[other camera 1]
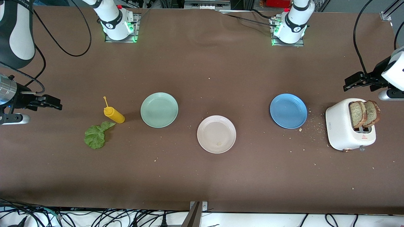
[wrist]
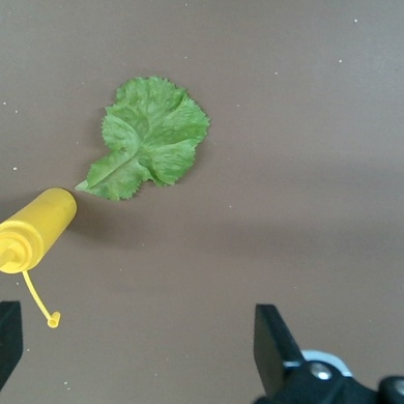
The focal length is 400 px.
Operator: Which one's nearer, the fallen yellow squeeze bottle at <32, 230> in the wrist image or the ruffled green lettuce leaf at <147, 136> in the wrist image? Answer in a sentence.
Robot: That's the fallen yellow squeeze bottle.
